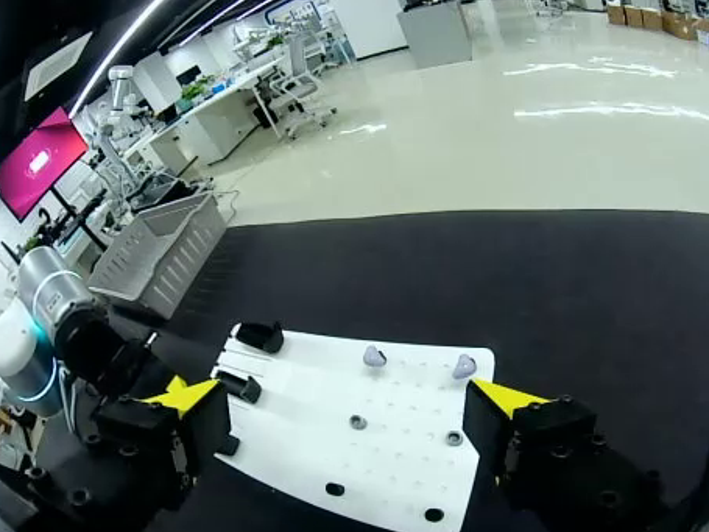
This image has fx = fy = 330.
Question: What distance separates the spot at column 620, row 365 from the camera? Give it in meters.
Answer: 0.19

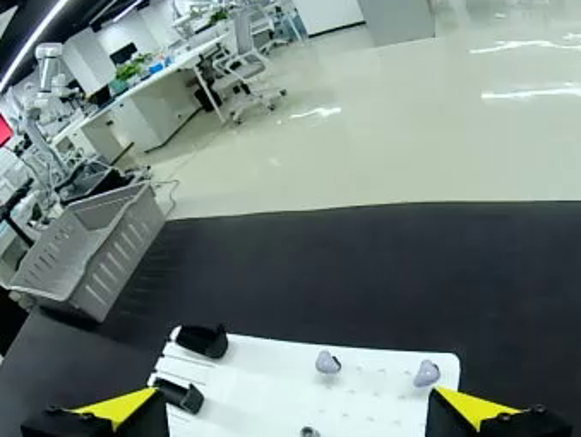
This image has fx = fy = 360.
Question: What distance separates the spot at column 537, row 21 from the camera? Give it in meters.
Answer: 2.85

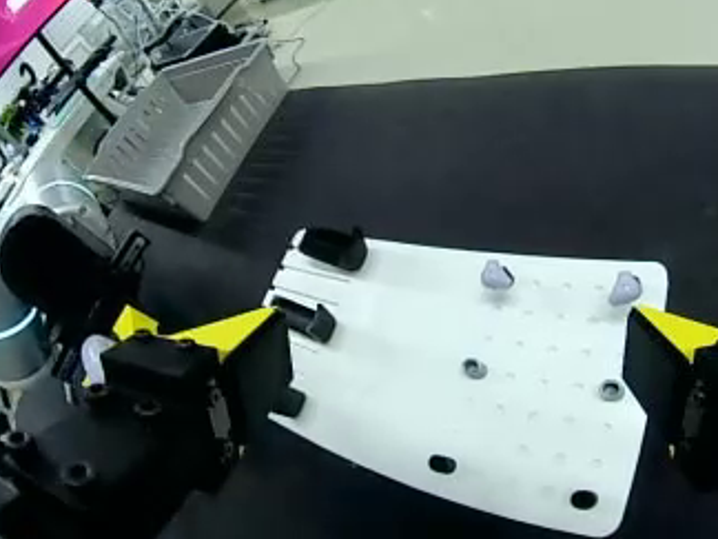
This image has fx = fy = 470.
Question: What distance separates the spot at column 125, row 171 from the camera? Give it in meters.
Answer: 0.72

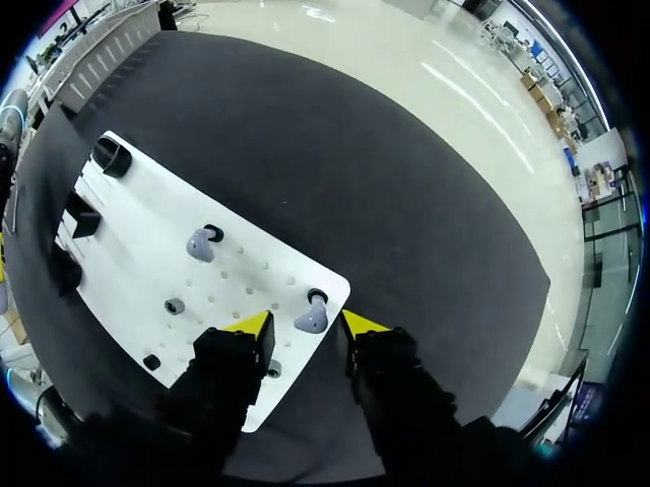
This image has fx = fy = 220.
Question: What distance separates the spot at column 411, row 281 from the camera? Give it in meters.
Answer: 0.16

